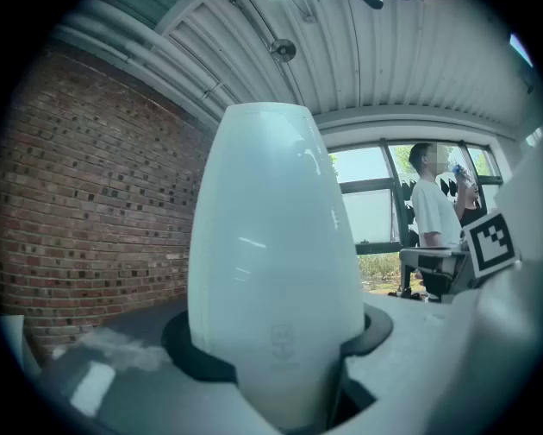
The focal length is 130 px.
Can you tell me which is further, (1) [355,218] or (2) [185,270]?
(1) [355,218]

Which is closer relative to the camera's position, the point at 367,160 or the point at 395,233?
the point at 395,233

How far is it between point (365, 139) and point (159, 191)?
98.92 inches

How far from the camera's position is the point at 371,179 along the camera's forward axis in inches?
55.63

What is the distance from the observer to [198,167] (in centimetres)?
117.5

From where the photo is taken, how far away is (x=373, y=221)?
4.651 feet

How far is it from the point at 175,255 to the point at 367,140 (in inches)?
106.09

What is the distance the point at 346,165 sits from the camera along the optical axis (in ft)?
5.447

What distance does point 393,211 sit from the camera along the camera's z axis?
4.181 feet

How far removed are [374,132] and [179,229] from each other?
2.557 metres

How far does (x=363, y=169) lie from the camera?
5.065 feet

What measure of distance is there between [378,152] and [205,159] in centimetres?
230.7

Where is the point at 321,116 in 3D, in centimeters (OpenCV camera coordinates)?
(67.5, -136.6, 143.4)

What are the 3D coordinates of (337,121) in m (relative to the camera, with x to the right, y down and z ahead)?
(0.851, -1.259, 1.354)

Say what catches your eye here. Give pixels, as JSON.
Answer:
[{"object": "panel", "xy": [272, 245]}]

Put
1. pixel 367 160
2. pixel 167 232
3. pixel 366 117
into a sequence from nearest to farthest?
pixel 167 232
pixel 366 117
pixel 367 160

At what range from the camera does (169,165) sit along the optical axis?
2.920 feet

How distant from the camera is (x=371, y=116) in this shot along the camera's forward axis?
1.150 meters
